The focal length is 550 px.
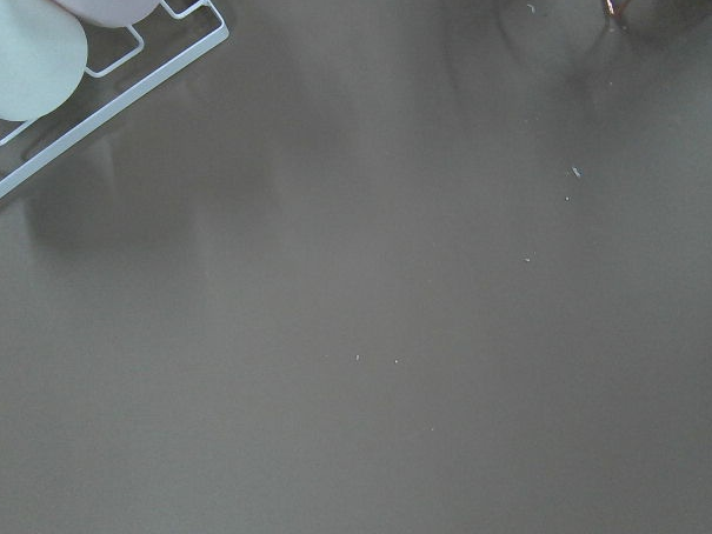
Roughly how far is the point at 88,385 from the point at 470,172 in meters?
0.307

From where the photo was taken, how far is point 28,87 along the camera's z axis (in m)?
0.301

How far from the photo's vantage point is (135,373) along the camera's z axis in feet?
1.249

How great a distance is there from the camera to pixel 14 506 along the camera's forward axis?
14.62 inches

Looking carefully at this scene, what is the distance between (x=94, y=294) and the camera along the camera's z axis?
38.8 cm

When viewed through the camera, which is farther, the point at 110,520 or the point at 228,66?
the point at 228,66

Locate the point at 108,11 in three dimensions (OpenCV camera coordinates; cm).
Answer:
(-14.2, -14.7, 31.6)

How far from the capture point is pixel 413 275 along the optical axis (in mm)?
384

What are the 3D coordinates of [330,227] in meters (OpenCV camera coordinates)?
(-0.018, -0.028, 0.390)

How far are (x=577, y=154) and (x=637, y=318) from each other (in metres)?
0.122

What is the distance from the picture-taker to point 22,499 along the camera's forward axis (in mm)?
372

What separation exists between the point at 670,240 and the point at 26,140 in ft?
1.535

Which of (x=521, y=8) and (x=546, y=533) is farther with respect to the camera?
(x=521, y=8)

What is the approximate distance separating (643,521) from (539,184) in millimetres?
238

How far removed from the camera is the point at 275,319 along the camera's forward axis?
38.3 centimetres

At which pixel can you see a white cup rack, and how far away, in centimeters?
[112,78], 40.7 centimeters

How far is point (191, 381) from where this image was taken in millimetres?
379
